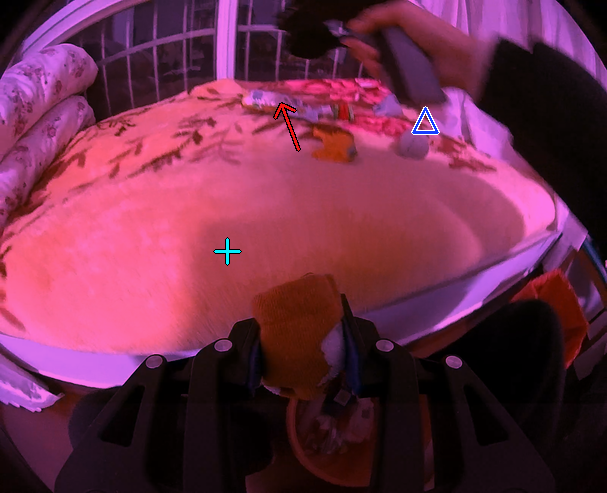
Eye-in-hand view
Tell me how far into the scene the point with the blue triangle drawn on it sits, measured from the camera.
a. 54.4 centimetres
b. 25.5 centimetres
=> a.
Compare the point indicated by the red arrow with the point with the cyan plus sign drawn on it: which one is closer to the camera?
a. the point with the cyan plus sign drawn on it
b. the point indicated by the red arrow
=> a.
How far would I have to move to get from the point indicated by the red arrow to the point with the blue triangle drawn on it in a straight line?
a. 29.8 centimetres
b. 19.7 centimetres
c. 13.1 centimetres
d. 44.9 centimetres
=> d.
